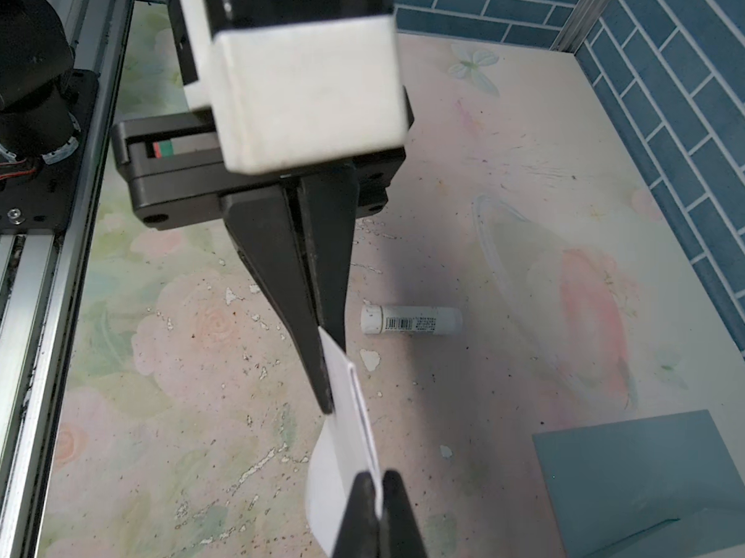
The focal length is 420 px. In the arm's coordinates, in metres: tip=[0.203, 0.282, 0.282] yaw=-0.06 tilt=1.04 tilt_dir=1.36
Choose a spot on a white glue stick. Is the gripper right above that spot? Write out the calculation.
White glue stick: at (384, 318)
Where the gripper would land: (280, 522)
Error right in the picture ≈ 0.078 m
Error up in the picture ≈ 0.153 m
Picture right, in the arm's axes = (cos(yaw), sin(yaw)) = (cos(-0.06), sin(-0.06)) = (0.998, -0.060)
Picture up, in the arm's axes = (-sin(yaw), cos(yaw)) = (0.060, 0.998)
Move = error right * picture right + error up * picture up = 0.078 * (0.998, -0.060) + 0.153 * (0.060, 0.998) = (0.087, 0.148) m
Goal = tip + move = (0.203, 0.282) + (0.087, 0.148) = (0.290, 0.430) m
Length of the move = sqrt(0.087^2 + 0.148^2) = 0.172 m
Lined up (within 0.02 m)? 0.172 >= 0.02, so no
